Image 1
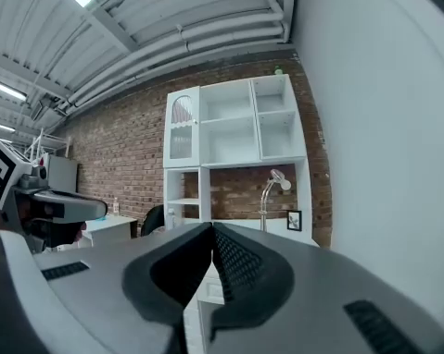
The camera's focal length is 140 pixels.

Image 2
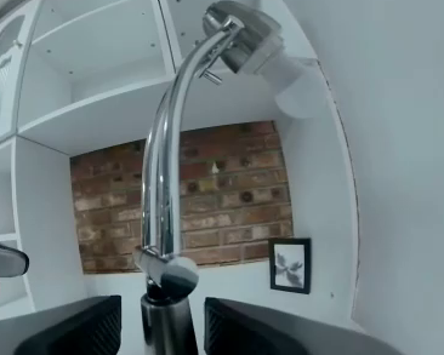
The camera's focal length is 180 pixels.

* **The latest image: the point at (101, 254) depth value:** 1.7 ft
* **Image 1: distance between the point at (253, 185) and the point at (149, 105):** 4.9 ft
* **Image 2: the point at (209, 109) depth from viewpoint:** 1.5 ft
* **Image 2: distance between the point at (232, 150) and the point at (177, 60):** 1.2 ft
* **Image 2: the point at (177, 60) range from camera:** 1.0 ft
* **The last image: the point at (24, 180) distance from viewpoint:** 0.9 ft
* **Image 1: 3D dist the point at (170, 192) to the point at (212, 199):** 1.2 ft
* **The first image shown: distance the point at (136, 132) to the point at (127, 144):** 0.7 ft
